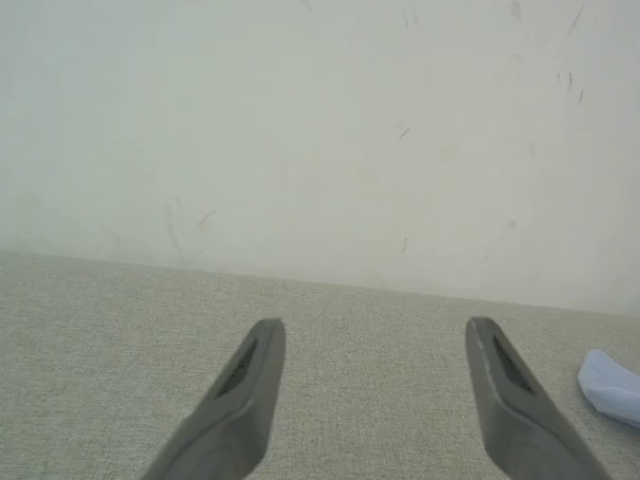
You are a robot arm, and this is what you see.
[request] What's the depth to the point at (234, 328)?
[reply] 329 mm.
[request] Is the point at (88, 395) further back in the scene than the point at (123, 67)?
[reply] No.
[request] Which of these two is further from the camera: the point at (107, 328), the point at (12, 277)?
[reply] The point at (12, 277).
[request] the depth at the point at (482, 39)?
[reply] 452 mm.
